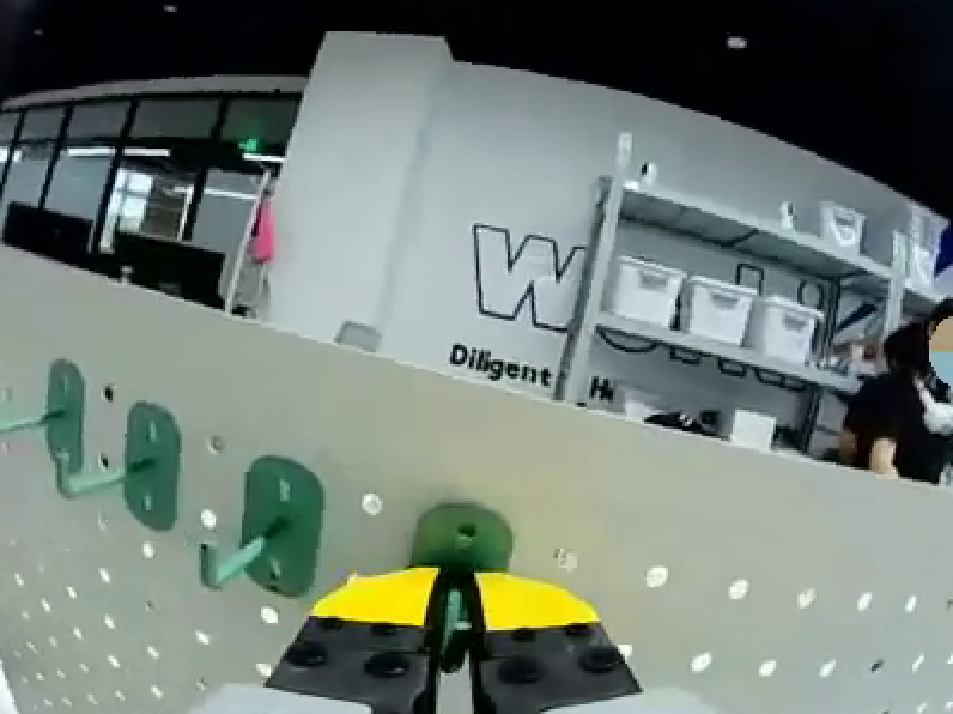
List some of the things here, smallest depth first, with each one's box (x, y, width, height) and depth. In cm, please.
white storage bin: [800, 201, 67, 51]; 187.1 cm
white storage bin: [747, 297, 74, 67]; 187.5 cm
white storage bin: [682, 276, 75, 69]; 190.0 cm
white storage bin: [611, 256, 74, 72]; 191.9 cm
large black monitor: [0, 204, 93, 62]; 193.4 cm
metal shelf: [594, 314, 266, 81]; 193.9 cm
metal shelf: [620, 184, 271, 99]; 204.4 cm
large black monitor: [110, 232, 115, 77]; 285.4 cm

